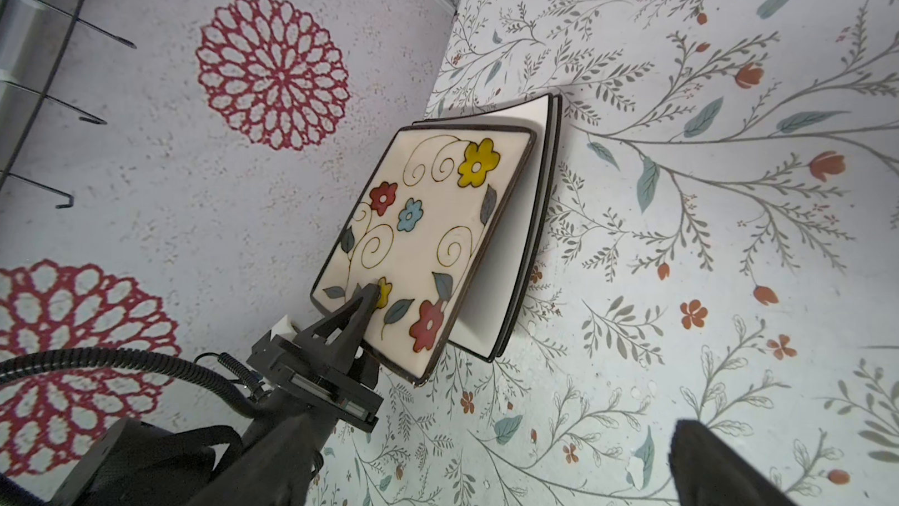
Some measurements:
Operator: Is the gripper to the left or right of the floral plate seen at <427, 228> in the image?
Robot: right
Operator: What is the camera-frame offset (left/right, up/down, forward/back) of the white plate seen at <488, 312> relative to the floral plate seen at <427, 228>? [centimeters] No need to be exact.
Robot: 6 right, 7 down, 5 back
